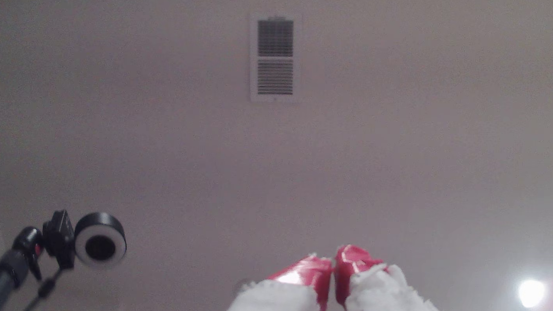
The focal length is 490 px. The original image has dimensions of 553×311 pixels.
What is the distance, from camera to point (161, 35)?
103.3 centimetres

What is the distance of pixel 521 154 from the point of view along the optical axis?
1028 millimetres

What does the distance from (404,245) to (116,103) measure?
787mm

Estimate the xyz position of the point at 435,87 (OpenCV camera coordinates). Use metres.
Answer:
(0.346, -0.151, 1.002)

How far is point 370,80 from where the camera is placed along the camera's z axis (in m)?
1.016

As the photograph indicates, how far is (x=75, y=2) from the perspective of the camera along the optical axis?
1022 millimetres

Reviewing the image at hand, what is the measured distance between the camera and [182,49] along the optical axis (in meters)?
1.040

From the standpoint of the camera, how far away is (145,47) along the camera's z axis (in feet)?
3.437

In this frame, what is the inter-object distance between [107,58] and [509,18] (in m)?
0.929

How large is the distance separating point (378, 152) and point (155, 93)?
0.527 m

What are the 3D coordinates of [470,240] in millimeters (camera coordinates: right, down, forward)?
(488, 214, 1123)

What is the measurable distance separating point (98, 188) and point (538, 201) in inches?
44.91

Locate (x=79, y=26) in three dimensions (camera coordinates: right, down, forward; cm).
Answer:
(-48.2, -31.7, 104.5)

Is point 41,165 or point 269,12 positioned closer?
point 269,12

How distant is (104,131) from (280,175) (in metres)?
0.452

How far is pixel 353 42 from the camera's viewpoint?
99.2 centimetres

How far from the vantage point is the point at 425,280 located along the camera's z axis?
1.177 m

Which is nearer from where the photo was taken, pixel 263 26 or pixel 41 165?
pixel 263 26

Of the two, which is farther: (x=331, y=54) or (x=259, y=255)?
(x=259, y=255)

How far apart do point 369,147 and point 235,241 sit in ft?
1.344

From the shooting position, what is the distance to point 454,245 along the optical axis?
3.716 feet
